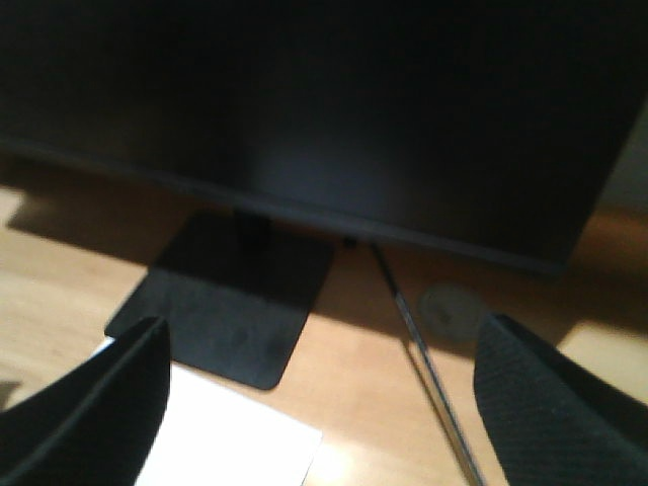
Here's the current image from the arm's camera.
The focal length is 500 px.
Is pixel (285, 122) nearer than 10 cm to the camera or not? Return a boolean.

false

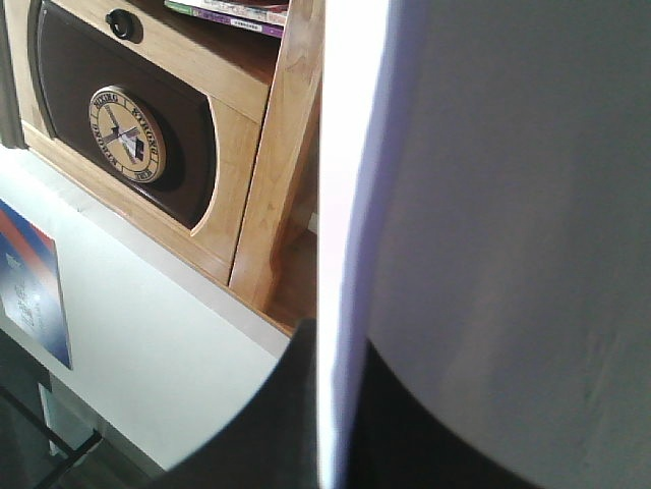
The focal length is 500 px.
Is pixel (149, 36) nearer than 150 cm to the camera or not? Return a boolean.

true

